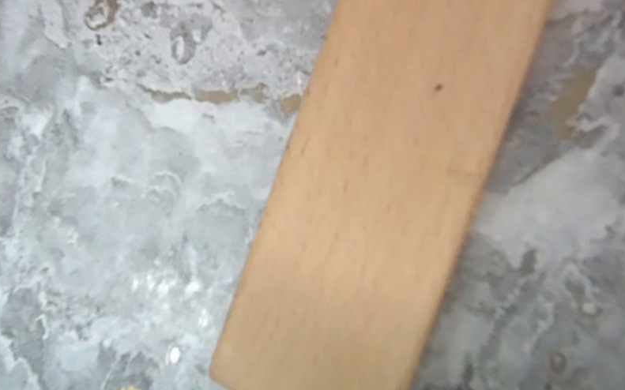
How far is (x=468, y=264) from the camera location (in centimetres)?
9.3

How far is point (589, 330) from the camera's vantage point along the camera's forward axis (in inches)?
3.54

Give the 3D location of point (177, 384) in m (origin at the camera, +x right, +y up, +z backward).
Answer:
(-0.027, -0.034, -0.106)

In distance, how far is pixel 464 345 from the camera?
9.4 cm

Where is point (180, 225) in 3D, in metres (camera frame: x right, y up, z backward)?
(-0.027, -0.005, -0.104)

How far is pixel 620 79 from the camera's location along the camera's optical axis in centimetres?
8.7

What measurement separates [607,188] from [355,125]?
4.2cm

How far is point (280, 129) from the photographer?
0.099 meters

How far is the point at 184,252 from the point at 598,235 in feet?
0.238

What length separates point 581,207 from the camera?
8.9cm

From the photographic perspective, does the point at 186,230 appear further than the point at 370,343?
Yes

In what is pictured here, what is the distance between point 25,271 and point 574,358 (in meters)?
0.106

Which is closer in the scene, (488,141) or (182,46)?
(488,141)

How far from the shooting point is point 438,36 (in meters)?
0.078

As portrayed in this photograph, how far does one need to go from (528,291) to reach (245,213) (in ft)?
0.165

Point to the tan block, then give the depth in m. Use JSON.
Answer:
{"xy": [401, 139], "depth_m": 0.080}

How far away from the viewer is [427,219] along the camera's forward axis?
8.0cm
